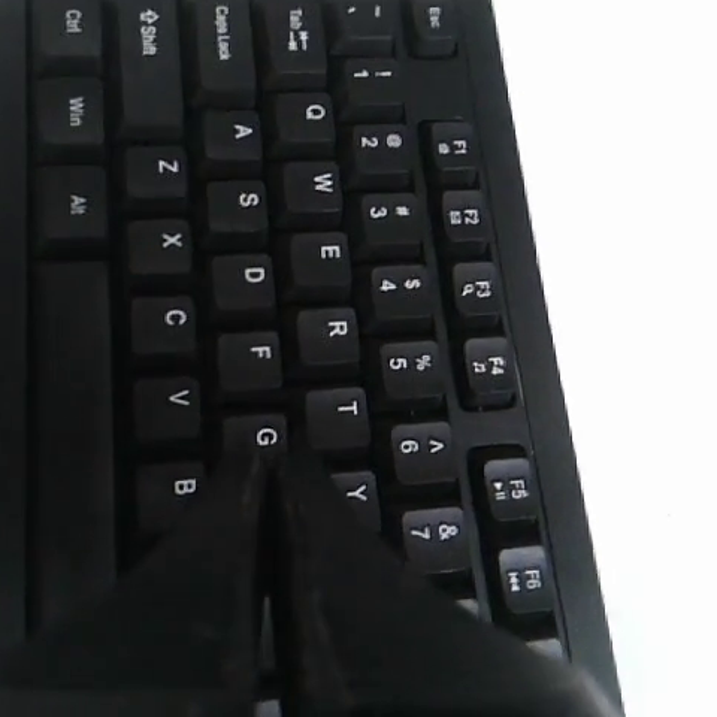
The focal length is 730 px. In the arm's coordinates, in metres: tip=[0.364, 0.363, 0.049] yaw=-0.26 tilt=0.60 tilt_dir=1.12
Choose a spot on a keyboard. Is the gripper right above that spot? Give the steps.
Keyboard: at (239, 224)
Going straight down, the gripper lands at: (239, 527)
Gap right in the picture ~ -0.001 m
Gap up in the picture ~ 0.069 m
Picture right, in the arm's axes = (cos(yaw), sin(yaw)) = (cos(-0.26), sin(-0.26)) = (0.966, -0.257)
Picture up, in the arm's axes = (-sin(yaw), cos(yaw)) = (0.257, 0.966)
Move = gap right * picture right + gap up * picture up = -0.001 * (0.966, -0.257) + 0.069 * (0.257, 0.966) = (0.017, 0.067) m
Goal = tip + move = (0.364, 0.363) + (0.017, 0.067) = (0.381, 0.430) m
Distance to move = sqrt(0.017**2 + 0.067**2) = 0.069 m
Lined up (within 0.02 m)? 0.069 >= 0.02, so no
